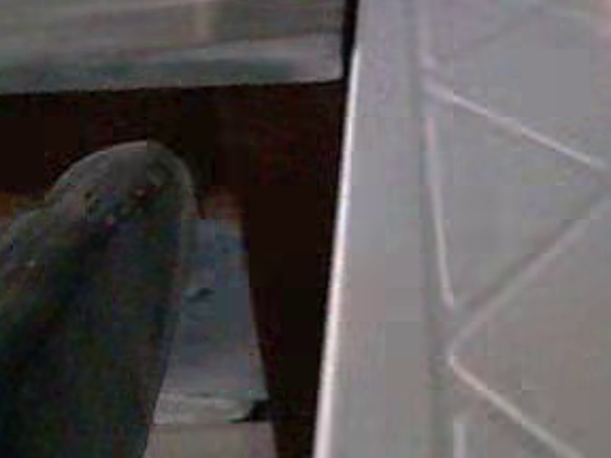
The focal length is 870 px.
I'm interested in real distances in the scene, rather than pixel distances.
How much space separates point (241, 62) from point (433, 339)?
0.21m

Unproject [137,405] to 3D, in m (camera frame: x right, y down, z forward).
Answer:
(-0.016, 0.016, 0.086)

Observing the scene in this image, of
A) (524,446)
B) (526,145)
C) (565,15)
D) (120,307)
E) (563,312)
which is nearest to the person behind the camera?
(120,307)

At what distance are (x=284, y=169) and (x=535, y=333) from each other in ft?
0.78

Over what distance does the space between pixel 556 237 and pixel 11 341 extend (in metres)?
0.22

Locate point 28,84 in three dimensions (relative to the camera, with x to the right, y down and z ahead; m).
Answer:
(-0.131, -0.070, 0.419)

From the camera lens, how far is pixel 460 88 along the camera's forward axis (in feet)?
1.17

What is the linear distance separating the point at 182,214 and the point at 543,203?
20.7cm

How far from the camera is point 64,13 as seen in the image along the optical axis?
45.9 centimetres

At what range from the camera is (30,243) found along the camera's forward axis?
0.254ft

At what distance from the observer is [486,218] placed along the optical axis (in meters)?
0.28

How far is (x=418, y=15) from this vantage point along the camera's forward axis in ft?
1.41

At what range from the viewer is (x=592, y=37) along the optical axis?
390mm

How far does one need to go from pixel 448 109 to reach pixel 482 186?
6.0 centimetres

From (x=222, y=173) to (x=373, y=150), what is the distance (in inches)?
5.99

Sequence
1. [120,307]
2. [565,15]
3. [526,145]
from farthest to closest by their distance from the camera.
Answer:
[565,15]
[526,145]
[120,307]

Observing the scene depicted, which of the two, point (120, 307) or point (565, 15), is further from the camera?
point (565, 15)

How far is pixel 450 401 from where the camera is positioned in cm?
21.8

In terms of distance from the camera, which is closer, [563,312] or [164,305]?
[164,305]

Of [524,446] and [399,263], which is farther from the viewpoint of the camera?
[399,263]

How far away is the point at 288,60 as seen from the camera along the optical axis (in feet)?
1.32

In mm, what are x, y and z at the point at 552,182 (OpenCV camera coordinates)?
(86, -16, 293)

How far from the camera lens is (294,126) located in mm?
429
